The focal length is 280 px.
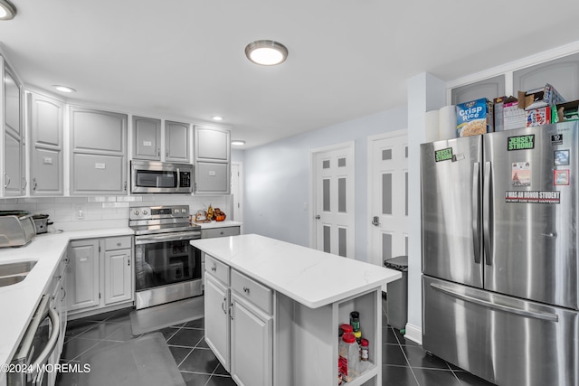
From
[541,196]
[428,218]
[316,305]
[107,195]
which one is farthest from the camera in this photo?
[107,195]

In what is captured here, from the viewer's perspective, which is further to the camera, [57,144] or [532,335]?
[57,144]

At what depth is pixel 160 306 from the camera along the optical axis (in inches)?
131

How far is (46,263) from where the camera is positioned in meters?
1.83

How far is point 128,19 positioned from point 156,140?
2.12 metres

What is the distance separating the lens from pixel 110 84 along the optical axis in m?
2.63

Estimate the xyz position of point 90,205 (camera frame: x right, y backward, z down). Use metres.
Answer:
(-2.48, -3.43, 0.16)

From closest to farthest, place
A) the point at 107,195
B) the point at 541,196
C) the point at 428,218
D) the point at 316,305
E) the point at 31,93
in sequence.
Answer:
1. the point at 316,305
2. the point at 541,196
3. the point at 428,218
4. the point at 31,93
5. the point at 107,195

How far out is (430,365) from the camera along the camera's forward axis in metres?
2.17

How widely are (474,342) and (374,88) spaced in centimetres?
231

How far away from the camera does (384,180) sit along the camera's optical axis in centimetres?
356

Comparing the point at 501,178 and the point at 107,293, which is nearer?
the point at 501,178

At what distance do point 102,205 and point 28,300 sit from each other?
258cm

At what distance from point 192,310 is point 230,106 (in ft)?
8.04

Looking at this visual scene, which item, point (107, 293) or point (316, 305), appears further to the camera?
point (107, 293)

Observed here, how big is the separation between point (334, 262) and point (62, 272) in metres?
2.30

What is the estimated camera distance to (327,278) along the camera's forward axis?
145 cm

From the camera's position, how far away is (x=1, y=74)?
188 centimetres

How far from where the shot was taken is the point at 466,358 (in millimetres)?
2010

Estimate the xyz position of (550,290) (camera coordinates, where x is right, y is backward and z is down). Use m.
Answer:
(1.56, -1.64, 0.58)

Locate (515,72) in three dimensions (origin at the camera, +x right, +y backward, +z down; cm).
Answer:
(178, -217, -95)

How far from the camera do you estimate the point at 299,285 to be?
53.2 inches

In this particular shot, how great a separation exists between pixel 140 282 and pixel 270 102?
2608mm
